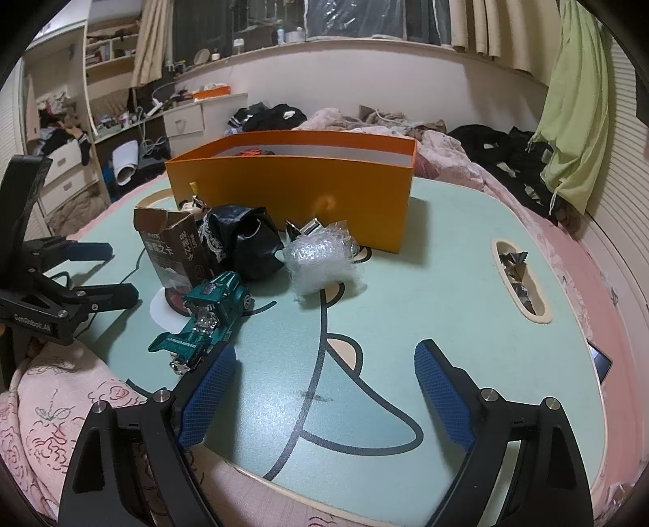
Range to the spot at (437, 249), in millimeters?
That's 193 mm.
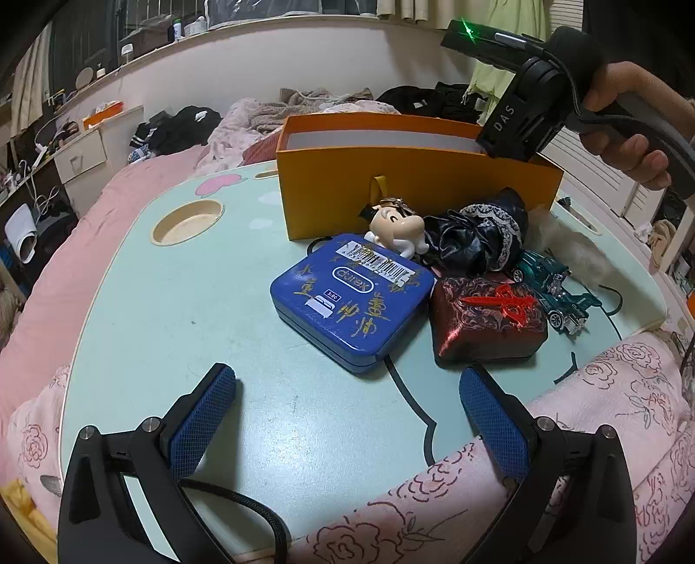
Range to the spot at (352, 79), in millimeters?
That's 996 mm.
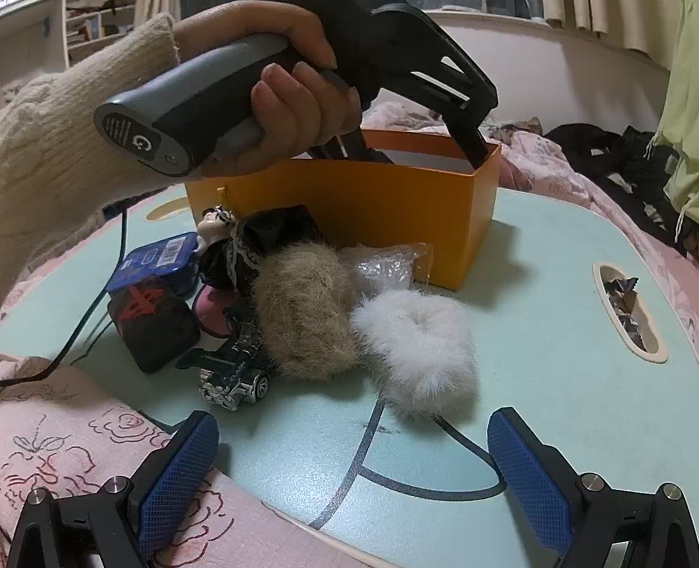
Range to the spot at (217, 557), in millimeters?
That's 59 mm.
